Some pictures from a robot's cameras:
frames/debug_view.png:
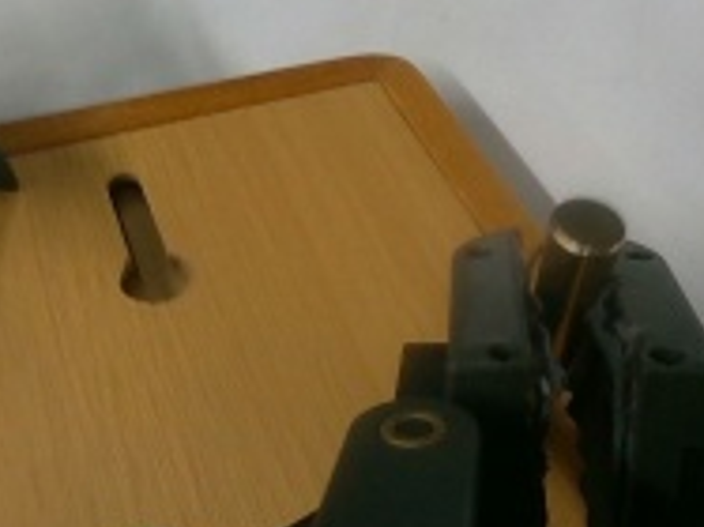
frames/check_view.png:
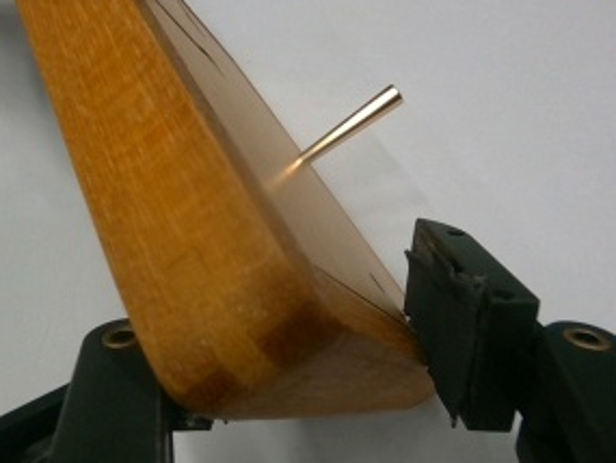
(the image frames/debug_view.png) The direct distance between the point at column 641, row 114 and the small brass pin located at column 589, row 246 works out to 3.4 in.
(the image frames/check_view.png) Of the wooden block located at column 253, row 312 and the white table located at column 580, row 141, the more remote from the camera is the white table.
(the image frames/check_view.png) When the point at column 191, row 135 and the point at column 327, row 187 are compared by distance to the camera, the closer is the point at column 191, row 135.
